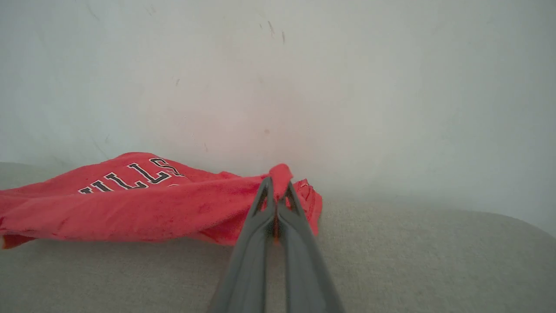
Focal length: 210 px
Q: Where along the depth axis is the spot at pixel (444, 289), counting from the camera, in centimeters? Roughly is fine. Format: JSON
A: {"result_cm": 20}
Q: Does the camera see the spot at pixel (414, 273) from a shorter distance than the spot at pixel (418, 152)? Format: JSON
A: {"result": true}
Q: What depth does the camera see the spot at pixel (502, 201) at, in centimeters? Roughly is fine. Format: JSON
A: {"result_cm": 40}
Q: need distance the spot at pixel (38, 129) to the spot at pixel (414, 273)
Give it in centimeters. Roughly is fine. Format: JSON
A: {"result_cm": 75}
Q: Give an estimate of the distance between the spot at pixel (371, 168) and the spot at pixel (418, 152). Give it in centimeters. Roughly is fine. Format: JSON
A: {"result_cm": 8}
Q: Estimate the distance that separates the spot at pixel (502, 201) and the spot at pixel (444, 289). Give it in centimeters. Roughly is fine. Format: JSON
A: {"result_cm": 34}
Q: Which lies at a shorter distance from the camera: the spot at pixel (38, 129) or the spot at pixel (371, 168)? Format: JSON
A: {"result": "spot at pixel (371, 168)"}
